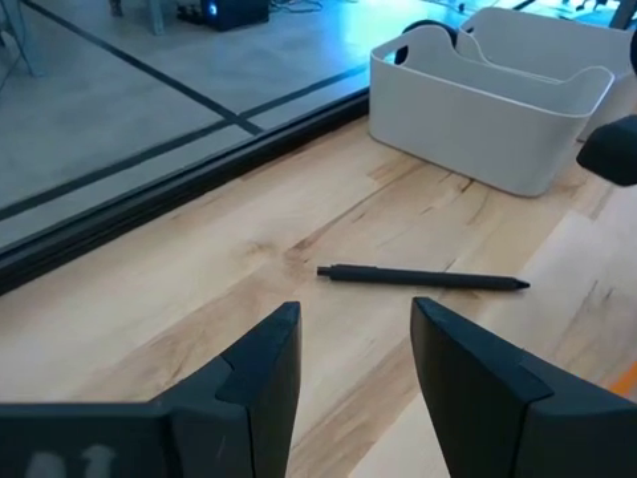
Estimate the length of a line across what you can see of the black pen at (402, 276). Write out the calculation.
Real size ≈ 14.3 cm
Edges: (317, 271), (528, 284)
Apparent size = √((528 - 317)² + (284 - 271)²) = 211 px
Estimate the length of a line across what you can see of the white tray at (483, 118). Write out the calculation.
Real size ≈ 17.5 cm
Edges: (371, 84), (577, 135)
Apparent size = √((577 - 371)² + (135 - 84)²) = 212 px
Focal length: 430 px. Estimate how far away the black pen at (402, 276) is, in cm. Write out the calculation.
Depth = focal length × real size / apparent size = 430 × 14.3 / 211 = 29.1 cm
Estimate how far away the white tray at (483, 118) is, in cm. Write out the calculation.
Depth = focal length × real size / apparent size = 430 × 17.5 / 212 = 35.5 cm
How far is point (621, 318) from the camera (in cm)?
28.0
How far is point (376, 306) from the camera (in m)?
0.278
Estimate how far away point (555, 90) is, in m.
0.424
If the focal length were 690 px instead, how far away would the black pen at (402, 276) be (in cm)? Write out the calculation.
Depth = focal length × real size / apparent size = 690 × 14.3 / 211 = 46.8 cm
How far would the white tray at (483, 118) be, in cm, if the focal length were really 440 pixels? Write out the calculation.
Depth = focal length × real size / apparent size = 440 × 17.5 / 212 = 36.3 cm
